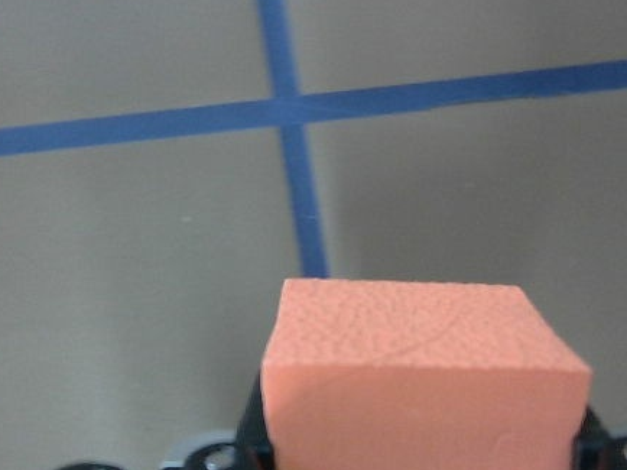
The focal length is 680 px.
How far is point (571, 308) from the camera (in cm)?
25.5
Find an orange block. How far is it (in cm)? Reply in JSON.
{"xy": [425, 405], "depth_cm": 12.8}
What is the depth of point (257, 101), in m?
0.249
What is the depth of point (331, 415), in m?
0.124
